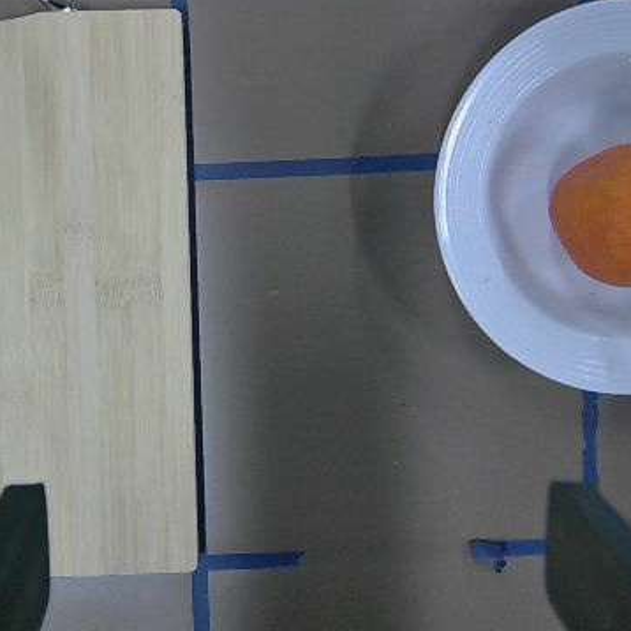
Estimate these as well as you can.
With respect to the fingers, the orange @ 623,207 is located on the right.
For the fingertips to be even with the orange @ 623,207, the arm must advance 27 centimeters.
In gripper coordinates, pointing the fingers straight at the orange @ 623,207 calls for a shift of 19 centimeters to the right and 3 centimeters up.
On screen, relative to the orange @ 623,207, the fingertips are lower.
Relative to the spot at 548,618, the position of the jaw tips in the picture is higher.
